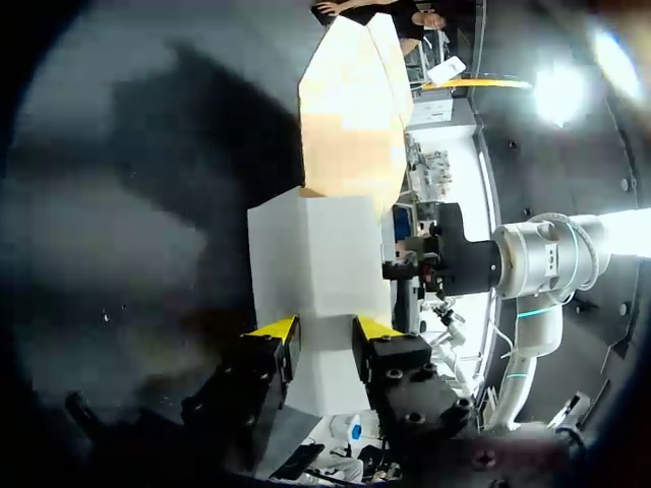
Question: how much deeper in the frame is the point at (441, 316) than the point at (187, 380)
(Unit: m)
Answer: 1.208

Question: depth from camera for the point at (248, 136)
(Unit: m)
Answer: 0.130

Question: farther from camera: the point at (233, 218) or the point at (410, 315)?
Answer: point at (410, 315)

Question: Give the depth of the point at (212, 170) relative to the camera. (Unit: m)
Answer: 0.104

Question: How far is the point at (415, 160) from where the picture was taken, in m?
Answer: 4.184

